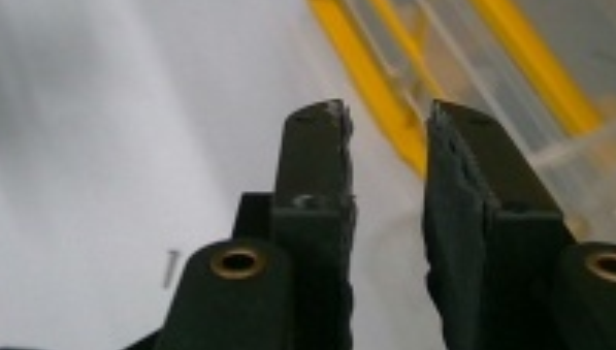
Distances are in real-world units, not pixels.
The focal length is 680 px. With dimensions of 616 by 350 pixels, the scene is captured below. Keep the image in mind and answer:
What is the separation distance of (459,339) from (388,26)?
305 mm

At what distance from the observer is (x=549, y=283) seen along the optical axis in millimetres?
77

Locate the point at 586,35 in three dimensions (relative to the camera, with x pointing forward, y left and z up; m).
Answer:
(0.217, -0.092, 0.046)

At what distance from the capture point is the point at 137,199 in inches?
18.20

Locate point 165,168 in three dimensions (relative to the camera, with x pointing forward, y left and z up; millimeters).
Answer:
(469, 98, 5)

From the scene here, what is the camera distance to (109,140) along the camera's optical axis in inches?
18.88

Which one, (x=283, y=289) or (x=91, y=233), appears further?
(x=91, y=233)

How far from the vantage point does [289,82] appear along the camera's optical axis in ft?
1.61

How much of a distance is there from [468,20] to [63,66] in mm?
344

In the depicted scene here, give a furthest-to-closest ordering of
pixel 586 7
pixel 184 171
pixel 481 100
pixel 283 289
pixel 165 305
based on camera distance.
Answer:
pixel 184 171 > pixel 165 305 > pixel 481 100 > pixel 586 7 > pixel 283 289

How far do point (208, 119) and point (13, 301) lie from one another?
17.3 cm

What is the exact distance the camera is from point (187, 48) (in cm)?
50.6

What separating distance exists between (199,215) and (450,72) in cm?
20.8

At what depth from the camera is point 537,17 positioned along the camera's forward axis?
0.790 feet

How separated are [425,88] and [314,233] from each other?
29.7cm

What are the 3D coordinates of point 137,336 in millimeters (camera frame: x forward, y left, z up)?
(429, 105, -98)

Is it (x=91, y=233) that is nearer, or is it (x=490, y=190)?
(x=490, y=190)

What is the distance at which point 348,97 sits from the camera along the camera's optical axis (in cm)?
48.3

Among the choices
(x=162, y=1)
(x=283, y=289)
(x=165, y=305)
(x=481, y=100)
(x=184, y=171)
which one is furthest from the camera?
(x=162, y=1)

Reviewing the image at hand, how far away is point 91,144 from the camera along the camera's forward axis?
48.0 cm

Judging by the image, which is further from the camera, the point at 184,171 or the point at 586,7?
the point at 184,171

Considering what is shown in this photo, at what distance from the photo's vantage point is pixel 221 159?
470mm

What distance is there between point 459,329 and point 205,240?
0.37 metres
